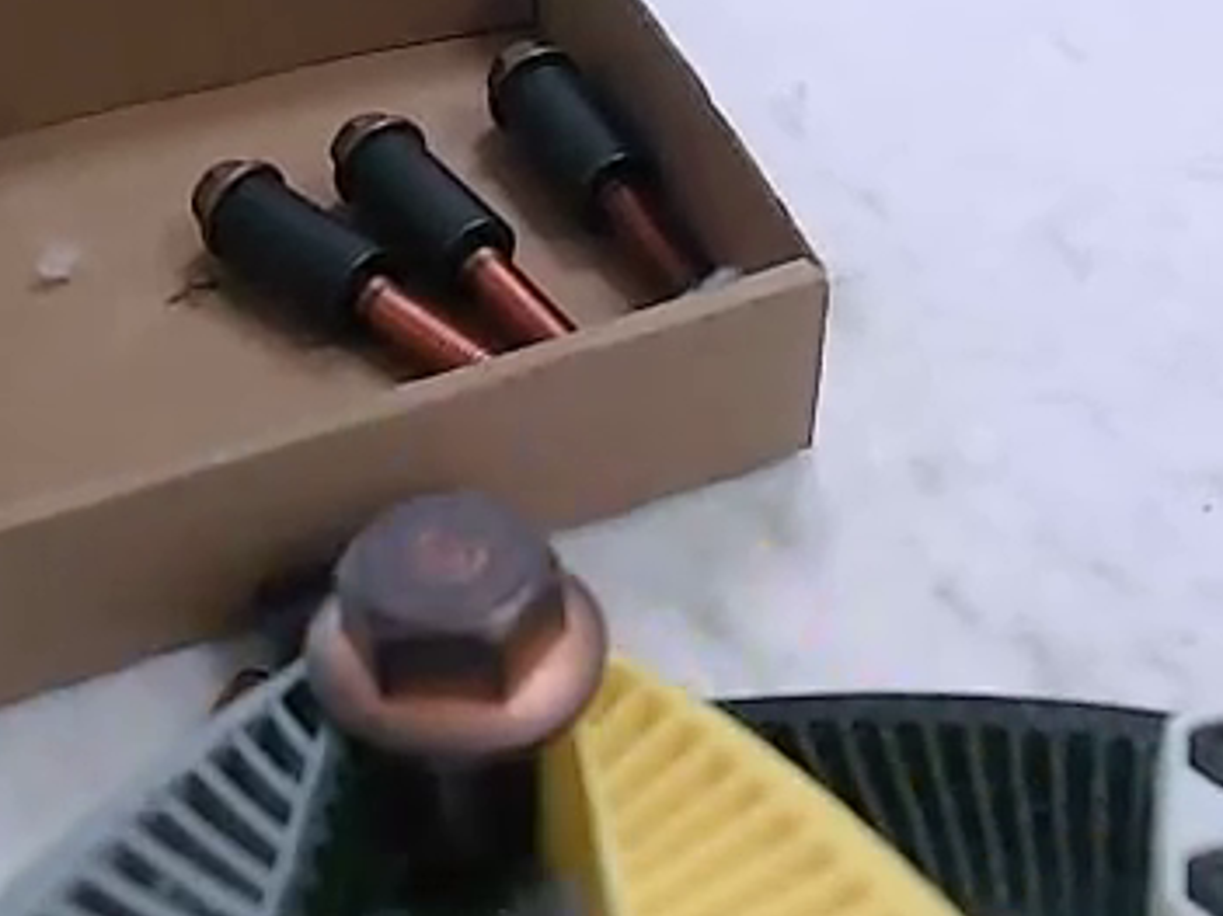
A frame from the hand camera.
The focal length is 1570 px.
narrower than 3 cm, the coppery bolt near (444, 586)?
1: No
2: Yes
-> 2
